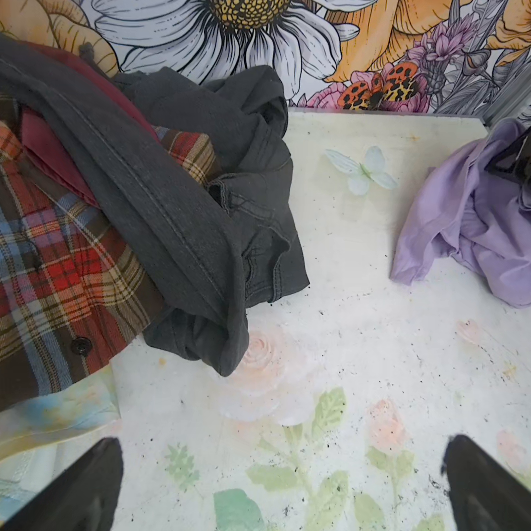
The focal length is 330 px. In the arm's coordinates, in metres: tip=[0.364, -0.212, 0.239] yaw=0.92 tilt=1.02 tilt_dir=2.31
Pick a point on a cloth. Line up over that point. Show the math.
Cloth: pixel (486, 239)
Going straight down, the gripper lands at: (207, 472)
Gap right in the picture: about 0.326 m
Gap up in the picture: about 0.244 m
Picture right, in the arm's axes = (cos(yaw), sin(yaw)) = (cos(0.92), sin(0.92)) = (0.606, 0.796)
Picture up, in the arm's axes = (-sin(yaw), cos(yaw)) = (-0.796, 0.606)
Move = gap right * picture right + gap up * picture up = 0.326 * (0.606, 0.796) + 0.244 * (-0.796, 0.606) = (0.003, 0.407) m
New position = tip + move = (0.364, -0.212) + (0.003, 0.407) = (0.367, 0.195) m
Length of the move = sqrt(0.003^2 + 0.407^2) = 0.407 m
Lined up before moving (within 0.02 m)? 0.407 >= 0.02, so no
